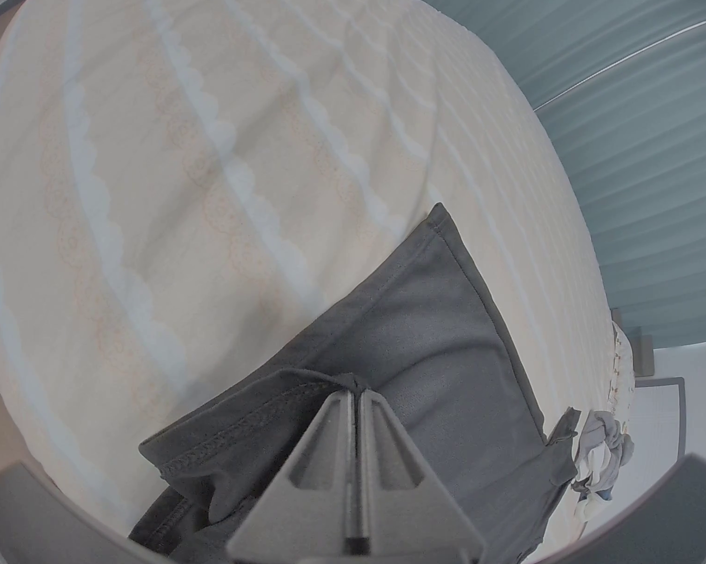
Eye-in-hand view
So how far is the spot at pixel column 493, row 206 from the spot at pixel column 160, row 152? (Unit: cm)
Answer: 32.6 cm.
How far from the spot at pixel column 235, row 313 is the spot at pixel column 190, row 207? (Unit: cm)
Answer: 5.9 cm.
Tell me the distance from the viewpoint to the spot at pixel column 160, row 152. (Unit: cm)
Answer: 9.8 cm.
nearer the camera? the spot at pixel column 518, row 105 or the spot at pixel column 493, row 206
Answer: The spot at pixel column 493, row 206.
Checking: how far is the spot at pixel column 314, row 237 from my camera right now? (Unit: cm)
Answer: 13.9 cm.
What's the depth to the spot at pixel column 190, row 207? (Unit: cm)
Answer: 10.6 cm.
